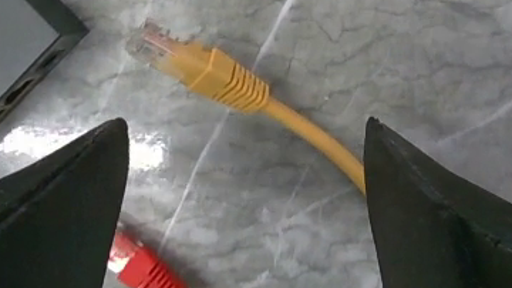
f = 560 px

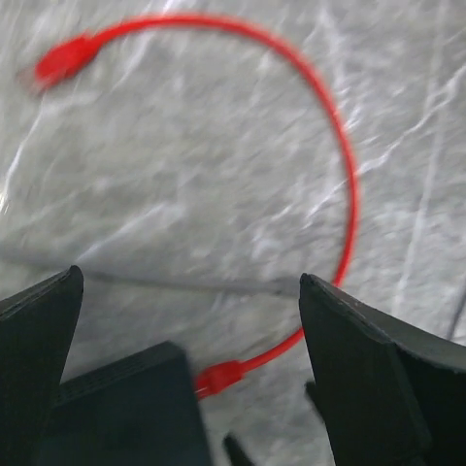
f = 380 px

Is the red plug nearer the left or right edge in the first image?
left
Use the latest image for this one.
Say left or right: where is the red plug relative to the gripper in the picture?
left
